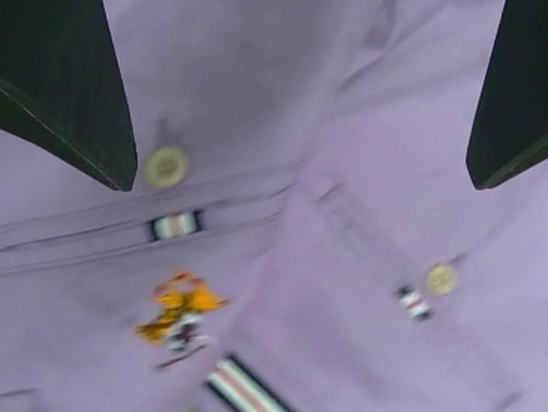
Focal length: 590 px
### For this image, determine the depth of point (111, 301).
19.9 cm

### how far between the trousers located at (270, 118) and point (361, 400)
13.5 cm

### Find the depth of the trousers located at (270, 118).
20.6 cm

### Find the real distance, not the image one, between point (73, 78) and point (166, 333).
11.3 cm

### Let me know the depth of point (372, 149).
28.2 cm

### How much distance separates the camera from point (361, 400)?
25.9 cm

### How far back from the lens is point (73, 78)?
10.9 cm

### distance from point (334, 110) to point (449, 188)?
6.9 cm

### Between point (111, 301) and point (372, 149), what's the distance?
14.4 cm

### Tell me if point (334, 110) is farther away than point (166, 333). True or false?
true

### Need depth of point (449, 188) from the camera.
28.8 cm

